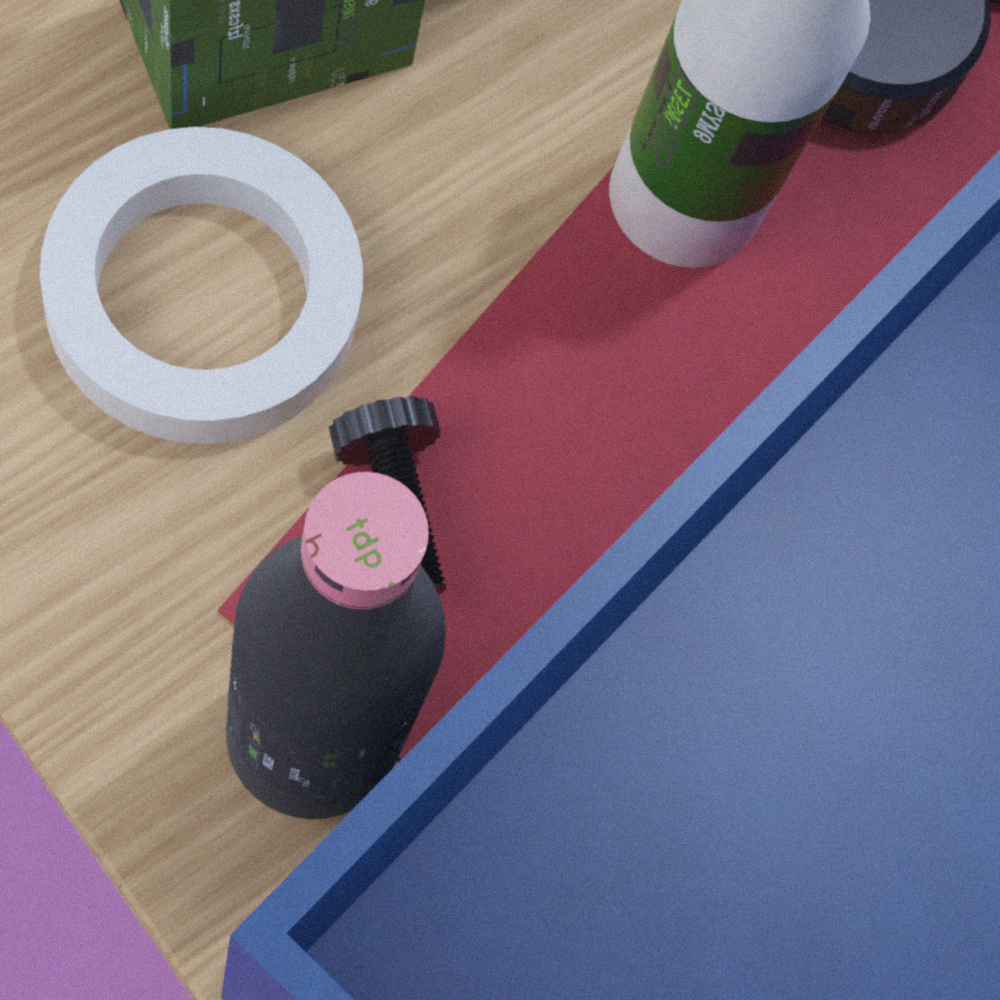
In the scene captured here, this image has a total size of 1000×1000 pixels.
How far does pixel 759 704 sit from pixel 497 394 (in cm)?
14.7

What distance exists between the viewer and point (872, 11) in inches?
32.14

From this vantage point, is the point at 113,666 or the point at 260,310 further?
the point at 260,310

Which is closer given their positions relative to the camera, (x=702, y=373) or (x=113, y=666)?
(x=113, y=666)

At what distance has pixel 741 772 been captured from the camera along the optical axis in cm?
74.8

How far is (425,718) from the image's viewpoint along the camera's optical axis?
0.74 metres

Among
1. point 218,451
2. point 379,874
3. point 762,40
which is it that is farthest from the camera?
point 218,451

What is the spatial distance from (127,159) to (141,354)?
0.08 meters

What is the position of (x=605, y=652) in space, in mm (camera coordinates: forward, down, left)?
(755, 54, -37)

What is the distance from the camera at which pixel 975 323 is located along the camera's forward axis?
32.14 inches

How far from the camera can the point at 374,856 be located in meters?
0.60

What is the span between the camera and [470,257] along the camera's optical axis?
0.80 m

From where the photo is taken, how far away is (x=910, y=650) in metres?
0.77

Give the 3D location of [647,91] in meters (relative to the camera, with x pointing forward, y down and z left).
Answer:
(0.749, -0.143, -0.052)

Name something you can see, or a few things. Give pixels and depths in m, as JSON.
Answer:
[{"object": "bottle", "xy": [334, 650], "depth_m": 0.564}]

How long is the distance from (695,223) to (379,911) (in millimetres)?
269

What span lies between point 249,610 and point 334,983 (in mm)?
108

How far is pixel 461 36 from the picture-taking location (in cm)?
83.1
